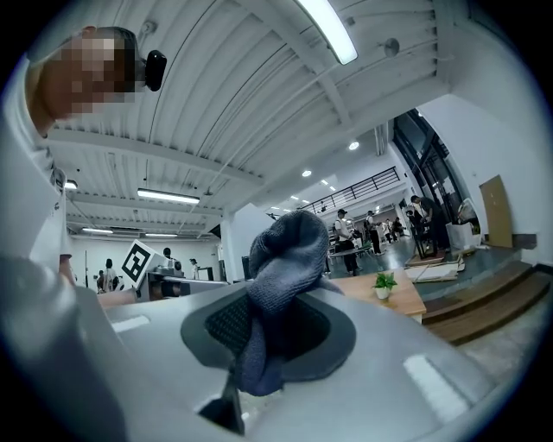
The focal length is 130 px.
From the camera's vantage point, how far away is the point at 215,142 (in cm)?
167.2

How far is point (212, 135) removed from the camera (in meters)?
1.532

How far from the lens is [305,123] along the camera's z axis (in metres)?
1.646

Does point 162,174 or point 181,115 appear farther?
point 162,174

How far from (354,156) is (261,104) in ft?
23.849

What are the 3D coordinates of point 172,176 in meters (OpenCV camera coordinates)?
(-1.919, -0.773, 2.033)

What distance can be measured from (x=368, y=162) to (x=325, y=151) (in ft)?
21.268

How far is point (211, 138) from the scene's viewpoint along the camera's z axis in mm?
1581

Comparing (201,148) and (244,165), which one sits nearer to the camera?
(201,148)

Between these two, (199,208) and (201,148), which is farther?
(199,208)

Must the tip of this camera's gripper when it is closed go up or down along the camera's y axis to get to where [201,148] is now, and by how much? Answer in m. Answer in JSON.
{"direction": "up", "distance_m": 1.098}

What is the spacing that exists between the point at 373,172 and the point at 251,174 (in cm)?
704.5

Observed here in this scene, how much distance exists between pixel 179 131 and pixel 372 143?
8057mm

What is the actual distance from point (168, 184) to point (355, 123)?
353.1 cm

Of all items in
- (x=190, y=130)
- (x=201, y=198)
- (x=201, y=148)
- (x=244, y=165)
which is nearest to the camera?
(x=190, y=130)

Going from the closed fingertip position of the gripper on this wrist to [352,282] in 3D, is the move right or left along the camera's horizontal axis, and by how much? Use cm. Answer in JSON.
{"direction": "right", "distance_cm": 96.7}

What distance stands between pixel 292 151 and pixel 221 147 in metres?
1.221

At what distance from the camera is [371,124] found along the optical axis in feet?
4.708

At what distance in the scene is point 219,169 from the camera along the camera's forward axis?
6.705 feet

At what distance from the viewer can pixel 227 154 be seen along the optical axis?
77.58 inches

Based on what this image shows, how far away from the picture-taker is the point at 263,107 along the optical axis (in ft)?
4.320

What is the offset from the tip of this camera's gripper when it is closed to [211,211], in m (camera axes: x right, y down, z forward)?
(-1.936, -0.223, 3.690)

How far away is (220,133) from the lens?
1542 mm

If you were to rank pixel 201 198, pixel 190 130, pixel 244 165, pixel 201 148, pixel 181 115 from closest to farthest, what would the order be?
pixel 181 115
pixel 190 130
pixel 201 148
pixel 244 165
pixel 201 198

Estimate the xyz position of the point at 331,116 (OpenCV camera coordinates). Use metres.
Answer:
(0.850, -1.495, 1.559)

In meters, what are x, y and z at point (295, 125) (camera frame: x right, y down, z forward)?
(0.308, -1.352, 1.670)

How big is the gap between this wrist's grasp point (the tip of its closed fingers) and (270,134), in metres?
2.109
